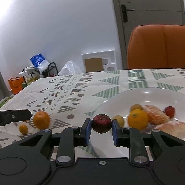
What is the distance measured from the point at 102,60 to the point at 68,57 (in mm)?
513

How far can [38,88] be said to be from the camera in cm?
50.5

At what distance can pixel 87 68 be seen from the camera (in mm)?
1777

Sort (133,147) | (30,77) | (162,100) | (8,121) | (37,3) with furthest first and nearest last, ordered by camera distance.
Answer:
(30,77) > (37,3) > (162,100) > (8,121) > (133,147)

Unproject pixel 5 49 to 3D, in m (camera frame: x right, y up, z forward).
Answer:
(-1.767, 0.839, 2.104)

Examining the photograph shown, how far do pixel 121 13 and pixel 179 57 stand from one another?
1073 millimetres

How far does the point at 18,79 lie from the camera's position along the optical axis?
7.160 ft

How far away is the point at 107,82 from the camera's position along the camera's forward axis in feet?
1.337

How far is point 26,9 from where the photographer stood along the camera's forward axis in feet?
5.206

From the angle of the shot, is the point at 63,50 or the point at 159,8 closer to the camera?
the point at 159,8

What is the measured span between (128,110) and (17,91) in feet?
8.762

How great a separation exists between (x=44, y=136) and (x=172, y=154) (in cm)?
7.9

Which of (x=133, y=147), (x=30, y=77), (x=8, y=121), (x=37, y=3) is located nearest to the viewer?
(x=133, y=147)

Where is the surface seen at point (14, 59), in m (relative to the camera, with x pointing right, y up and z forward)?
(-1.518, 0.630, 2.152)

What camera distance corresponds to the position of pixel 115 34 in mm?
1505

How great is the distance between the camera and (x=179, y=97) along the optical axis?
0.725ft

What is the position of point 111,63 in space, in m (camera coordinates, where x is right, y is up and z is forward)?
(0.252, 0.384, 1.686)

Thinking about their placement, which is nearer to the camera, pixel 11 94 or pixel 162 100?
pixel 162 100

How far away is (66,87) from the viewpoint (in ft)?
1.481

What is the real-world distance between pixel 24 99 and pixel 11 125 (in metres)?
0.153

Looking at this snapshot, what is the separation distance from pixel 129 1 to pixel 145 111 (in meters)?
1.543

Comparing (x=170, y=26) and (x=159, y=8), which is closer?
(x=170, y=26)

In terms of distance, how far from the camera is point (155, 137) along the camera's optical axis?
2.95 inches
